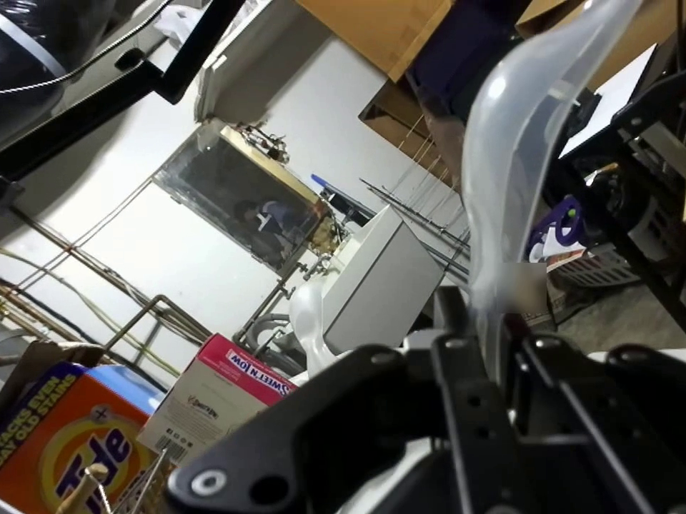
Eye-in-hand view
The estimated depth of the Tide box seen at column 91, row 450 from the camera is 62 centimeters.
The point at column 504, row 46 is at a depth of 180 centimeters.
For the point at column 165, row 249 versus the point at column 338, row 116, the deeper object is the point at column 338, row 116.
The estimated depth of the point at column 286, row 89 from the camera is 246 centimeters.
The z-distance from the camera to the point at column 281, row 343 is 206 centimeters.
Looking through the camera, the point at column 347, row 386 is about 11 centimeters away.
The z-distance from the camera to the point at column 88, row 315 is 201 centimeters.
